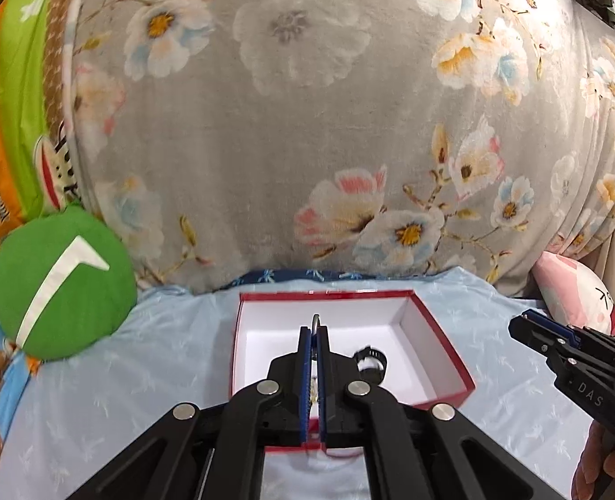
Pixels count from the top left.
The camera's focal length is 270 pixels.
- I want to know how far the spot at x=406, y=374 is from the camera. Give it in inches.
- The depth is 16.6 inches.
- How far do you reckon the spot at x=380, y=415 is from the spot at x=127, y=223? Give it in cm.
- About 59.9 centimetres.
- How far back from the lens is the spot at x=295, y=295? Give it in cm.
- About 47.3 centimetres from the camera.
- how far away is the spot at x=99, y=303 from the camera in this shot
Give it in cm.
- The camera is 42.7 centimetres from the spot at x=99, y=303.
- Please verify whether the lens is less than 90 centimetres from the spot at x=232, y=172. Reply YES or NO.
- YES
